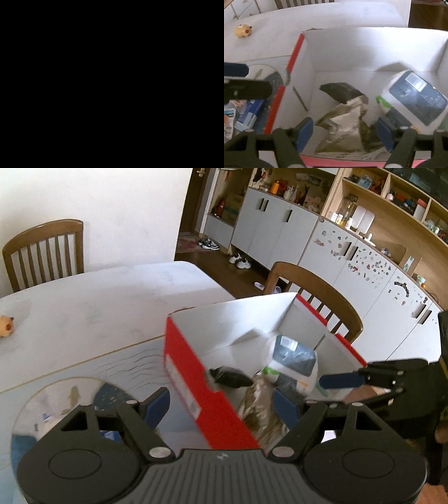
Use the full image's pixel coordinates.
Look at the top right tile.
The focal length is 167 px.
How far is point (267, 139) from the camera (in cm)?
8.0
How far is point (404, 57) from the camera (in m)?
0.317
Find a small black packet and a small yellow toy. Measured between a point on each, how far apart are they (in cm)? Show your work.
Small black packet: at (342, 91), depth ≈ 26.9 cm
Small yellow toy: at (243, 30), depth ≈ 49.1 cm
Gap across the image ≈ 41.1 cm
Depth gap = 49.1 - 26.9 = 22.2 cm
Distance = √(gap across the image² + depth gap²) = √(41.1² + 22.2²) = 46.7 cm
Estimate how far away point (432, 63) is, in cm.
31.7
